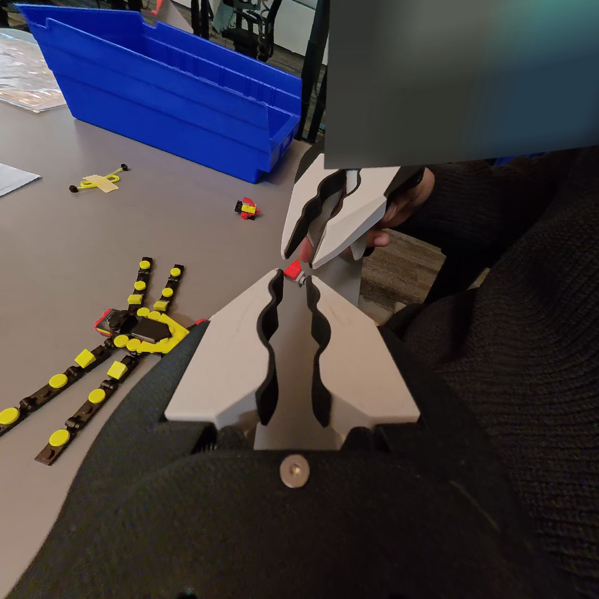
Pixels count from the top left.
From the look of it, the blue bin seen at (168,97) is 30 cm from the camera.
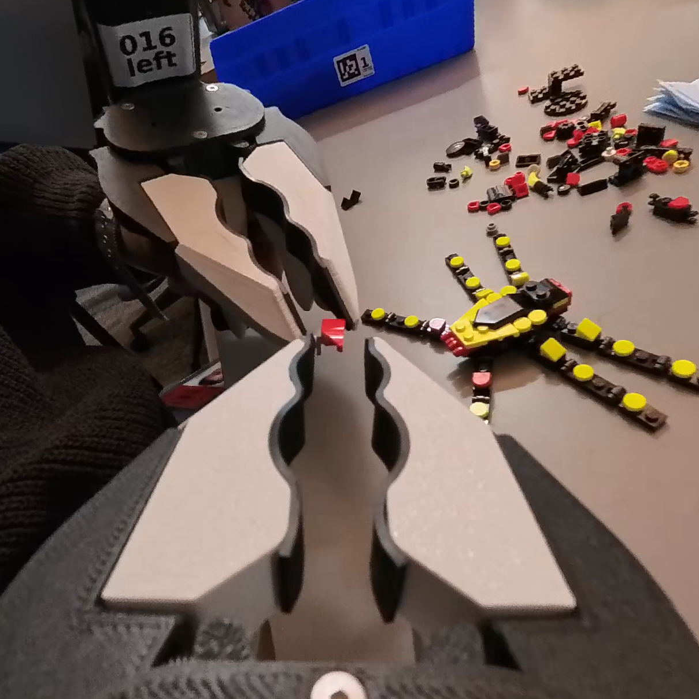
From the look of it, the table seen at (687,547) is 16 cm from the camera.
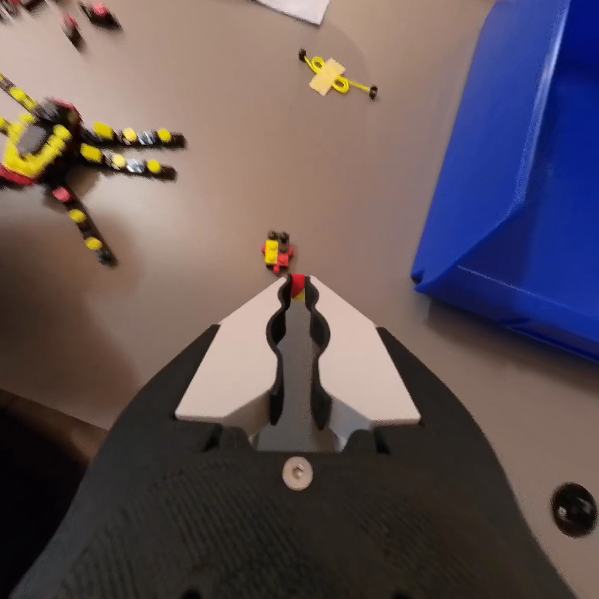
From the look of it, the grey table seen at (226,97) is 20 cm from the camera.
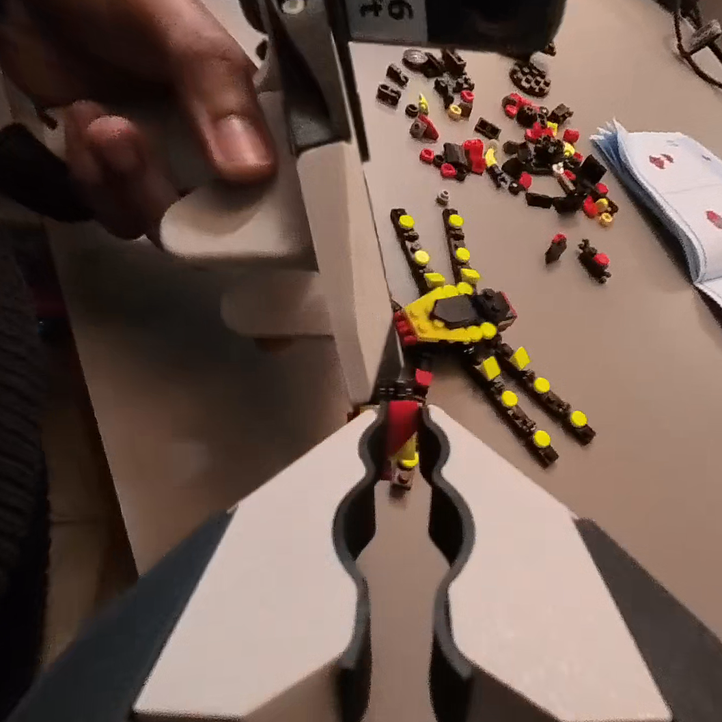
From the look of it, the partly built model seen at (453,318) is 25 cm from the camera.
